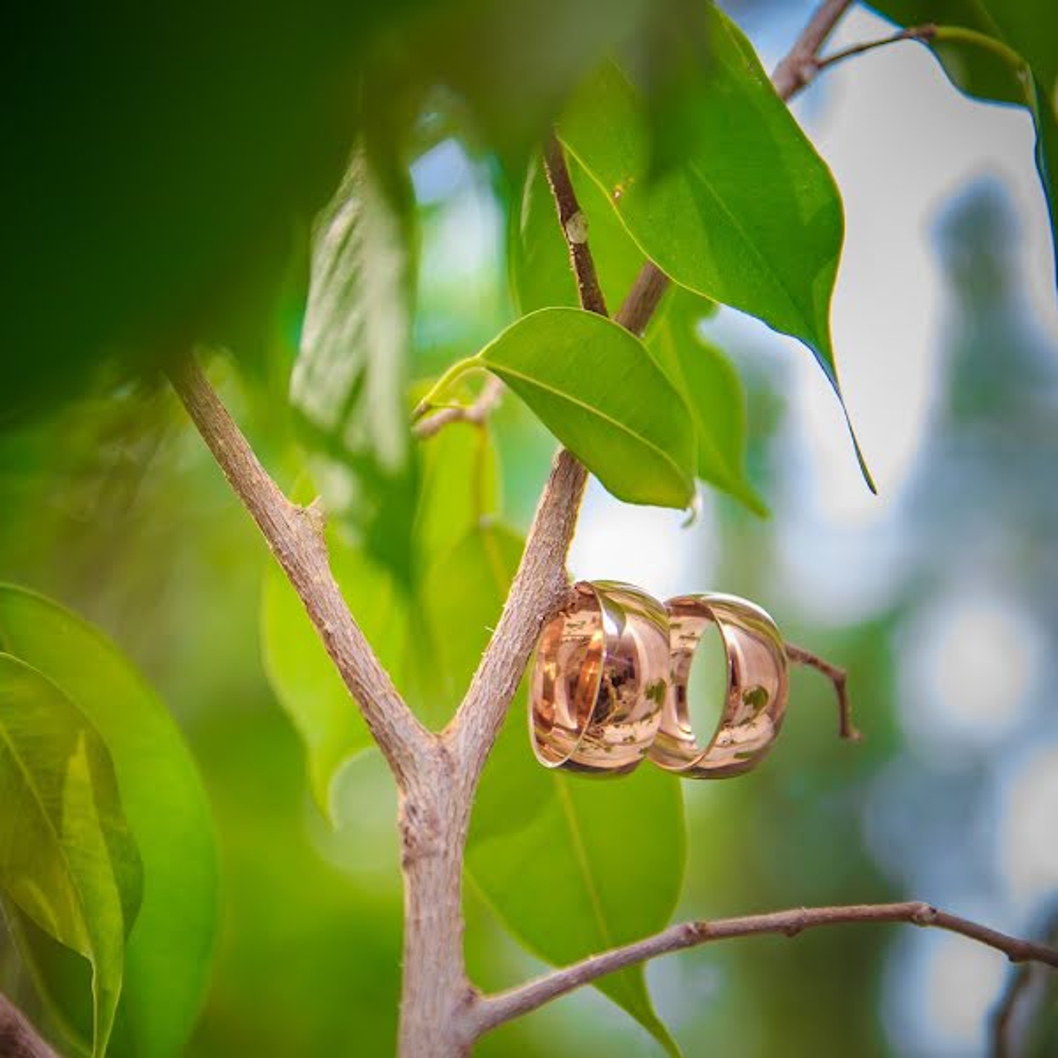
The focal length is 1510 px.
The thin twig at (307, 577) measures 4 mm across.
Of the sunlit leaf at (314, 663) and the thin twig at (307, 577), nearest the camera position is the thin twig.
